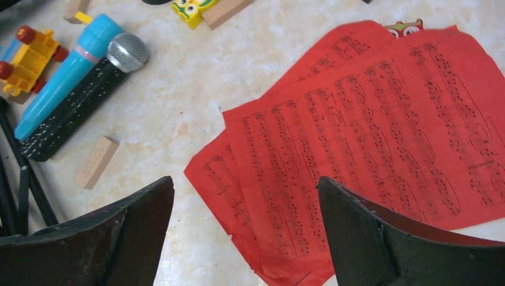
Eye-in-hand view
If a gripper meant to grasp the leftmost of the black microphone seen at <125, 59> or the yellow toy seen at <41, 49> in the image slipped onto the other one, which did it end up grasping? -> The black microphone
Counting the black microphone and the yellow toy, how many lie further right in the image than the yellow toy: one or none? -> One
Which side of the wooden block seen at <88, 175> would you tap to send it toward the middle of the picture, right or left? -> Left
